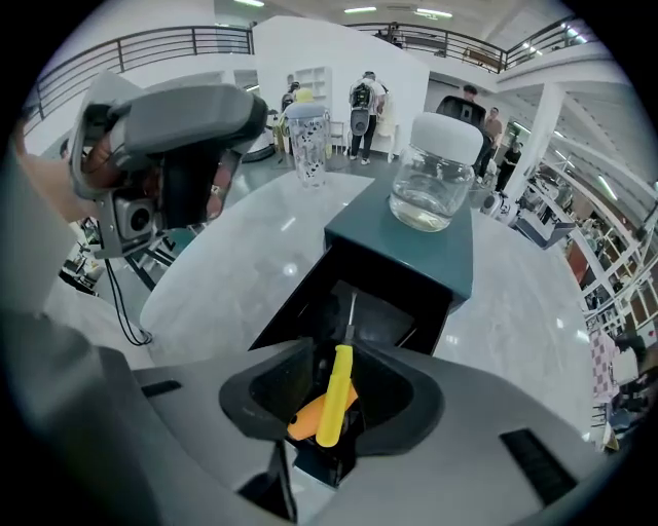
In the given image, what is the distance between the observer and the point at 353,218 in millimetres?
166

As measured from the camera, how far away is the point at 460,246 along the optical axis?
0.14 meters

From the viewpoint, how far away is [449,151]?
0.09m

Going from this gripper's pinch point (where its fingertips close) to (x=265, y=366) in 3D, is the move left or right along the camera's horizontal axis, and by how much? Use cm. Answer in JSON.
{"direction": "left", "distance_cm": 2.4}

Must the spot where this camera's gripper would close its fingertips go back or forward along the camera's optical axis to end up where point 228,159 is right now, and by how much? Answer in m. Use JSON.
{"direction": "back", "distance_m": 0.021}

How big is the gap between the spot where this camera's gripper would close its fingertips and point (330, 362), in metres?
0.09

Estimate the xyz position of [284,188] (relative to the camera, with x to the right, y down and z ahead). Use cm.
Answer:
(-14.1, -22.4, 41.9)

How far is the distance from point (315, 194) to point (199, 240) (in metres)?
0.31

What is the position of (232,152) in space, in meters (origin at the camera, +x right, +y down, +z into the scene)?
(-0.069, -0.078, 0.083)

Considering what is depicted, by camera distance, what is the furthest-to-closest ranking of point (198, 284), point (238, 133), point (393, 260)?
point (198, 284)
point (393, 260)
point (238, 133)

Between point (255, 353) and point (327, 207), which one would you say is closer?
point (255, 353)

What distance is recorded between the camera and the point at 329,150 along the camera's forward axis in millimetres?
332

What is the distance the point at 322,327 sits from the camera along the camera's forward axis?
0.640 feet

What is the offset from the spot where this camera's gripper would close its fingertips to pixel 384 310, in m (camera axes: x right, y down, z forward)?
(0.078, 0.011, 0.095)

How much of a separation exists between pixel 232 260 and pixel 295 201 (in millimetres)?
209

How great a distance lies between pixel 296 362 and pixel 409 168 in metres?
0.17

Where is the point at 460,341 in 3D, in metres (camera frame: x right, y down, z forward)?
(0.181, 0.110, 0.169)

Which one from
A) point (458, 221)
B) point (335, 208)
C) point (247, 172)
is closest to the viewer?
point (458, 221)

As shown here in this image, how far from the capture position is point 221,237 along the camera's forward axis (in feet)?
0.98

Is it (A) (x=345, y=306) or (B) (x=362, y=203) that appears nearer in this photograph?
(B) (x=362, y=203)

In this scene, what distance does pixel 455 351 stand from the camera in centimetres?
16.2

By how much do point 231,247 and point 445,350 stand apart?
0.41 m

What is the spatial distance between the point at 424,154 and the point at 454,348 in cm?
23.6

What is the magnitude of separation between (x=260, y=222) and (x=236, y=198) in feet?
7.47

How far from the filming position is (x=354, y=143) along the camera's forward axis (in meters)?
2.62

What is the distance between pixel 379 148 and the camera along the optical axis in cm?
287.7

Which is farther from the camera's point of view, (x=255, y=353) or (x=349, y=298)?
(x=349, y=298)
